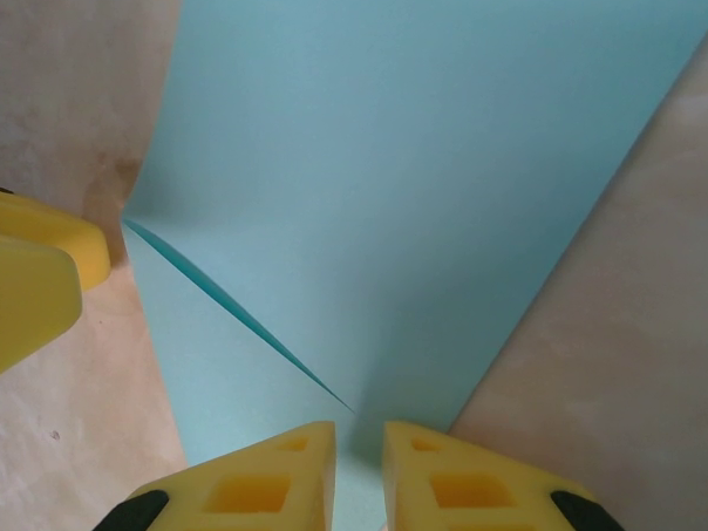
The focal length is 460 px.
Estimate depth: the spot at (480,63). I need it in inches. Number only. 3
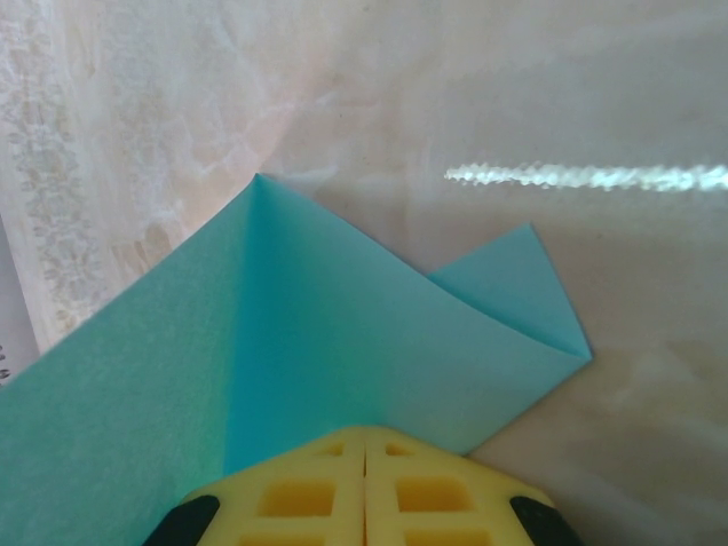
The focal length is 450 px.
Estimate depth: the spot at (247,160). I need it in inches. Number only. 4
